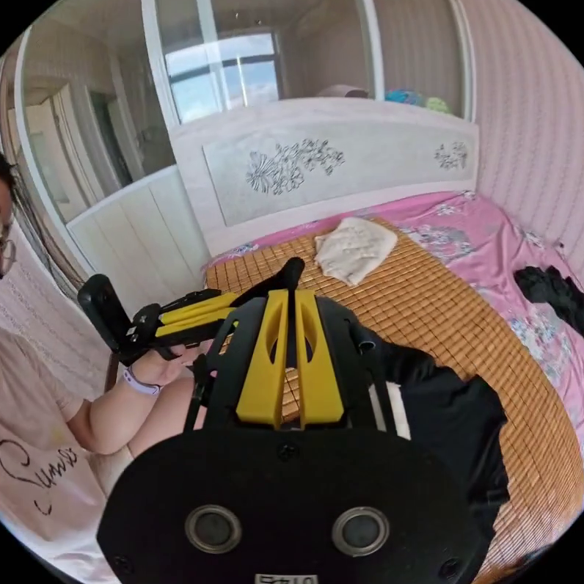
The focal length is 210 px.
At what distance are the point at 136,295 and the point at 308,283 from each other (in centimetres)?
116.6

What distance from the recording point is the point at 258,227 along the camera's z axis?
0.926m

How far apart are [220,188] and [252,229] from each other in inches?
9.47

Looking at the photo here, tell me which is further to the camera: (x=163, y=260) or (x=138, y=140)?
(x=163, y=260)

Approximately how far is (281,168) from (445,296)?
0.813 metres

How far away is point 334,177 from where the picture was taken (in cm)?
87.2

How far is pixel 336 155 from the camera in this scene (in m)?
0.806

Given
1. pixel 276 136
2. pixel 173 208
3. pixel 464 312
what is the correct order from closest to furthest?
pixel 464 312 → pixel 276 136 → pixel 173 208

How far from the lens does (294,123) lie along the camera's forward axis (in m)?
0.686

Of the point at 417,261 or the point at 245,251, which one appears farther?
the point at 245,251

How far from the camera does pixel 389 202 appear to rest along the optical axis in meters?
1.024

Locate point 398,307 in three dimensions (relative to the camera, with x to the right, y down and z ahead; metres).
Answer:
(0.336, 0.048, 0.602)

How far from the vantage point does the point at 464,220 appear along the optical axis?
0.897m

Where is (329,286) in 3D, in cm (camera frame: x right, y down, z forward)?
(12.8, -1.9, 70.1)

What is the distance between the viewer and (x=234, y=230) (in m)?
0.899

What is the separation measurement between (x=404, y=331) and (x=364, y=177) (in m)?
0.782

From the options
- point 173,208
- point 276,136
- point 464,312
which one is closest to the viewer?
point 464,312

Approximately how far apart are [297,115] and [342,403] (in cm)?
98.0

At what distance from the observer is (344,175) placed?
875 mm

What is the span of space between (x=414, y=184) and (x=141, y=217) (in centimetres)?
154.3

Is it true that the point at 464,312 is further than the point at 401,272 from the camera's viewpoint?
No

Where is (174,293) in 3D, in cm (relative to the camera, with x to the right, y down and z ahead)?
(-77.3, 1.4, 122.3)

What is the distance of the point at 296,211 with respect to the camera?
0.928 metres
